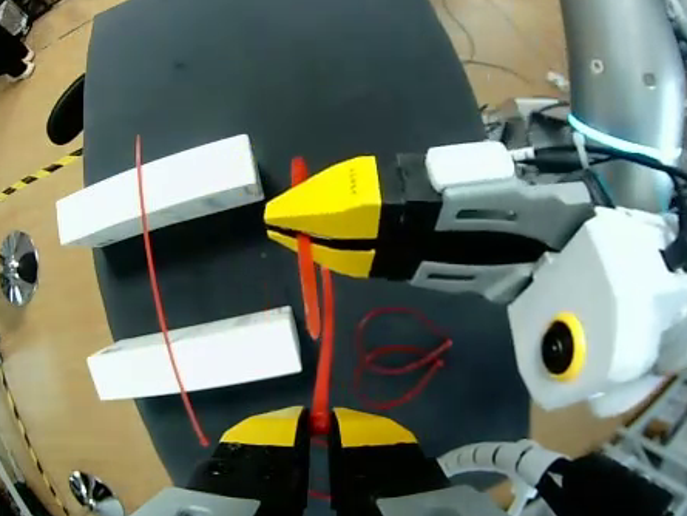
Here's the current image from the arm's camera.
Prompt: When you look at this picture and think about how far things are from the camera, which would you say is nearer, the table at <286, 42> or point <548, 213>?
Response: point <548, 213>

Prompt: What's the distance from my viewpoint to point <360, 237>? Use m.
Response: 0.128m

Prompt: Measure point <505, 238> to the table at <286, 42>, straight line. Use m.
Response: 0.515m

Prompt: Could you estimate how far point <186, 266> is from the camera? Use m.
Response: 0.438m

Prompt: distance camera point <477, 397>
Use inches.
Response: 19.9in

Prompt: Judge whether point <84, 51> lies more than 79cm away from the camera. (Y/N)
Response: Y

